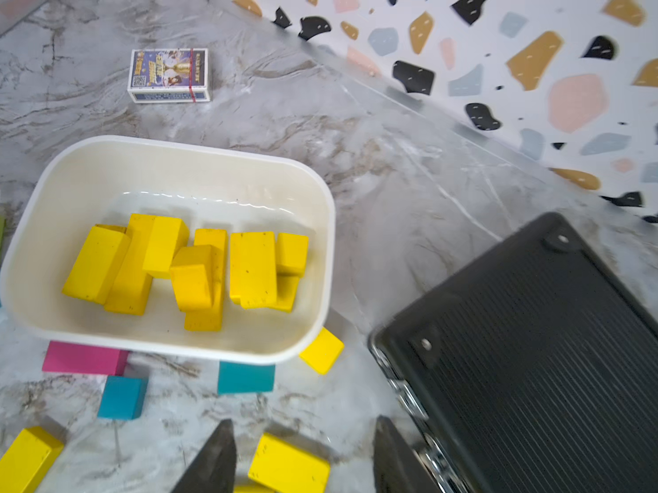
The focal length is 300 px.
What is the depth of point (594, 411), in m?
0.218
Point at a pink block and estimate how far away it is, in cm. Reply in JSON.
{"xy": [68, 357], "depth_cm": 25.1}
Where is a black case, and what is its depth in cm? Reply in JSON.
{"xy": [576, 425], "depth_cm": 21.4}
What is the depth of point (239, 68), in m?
0.371
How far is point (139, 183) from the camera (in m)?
0.302
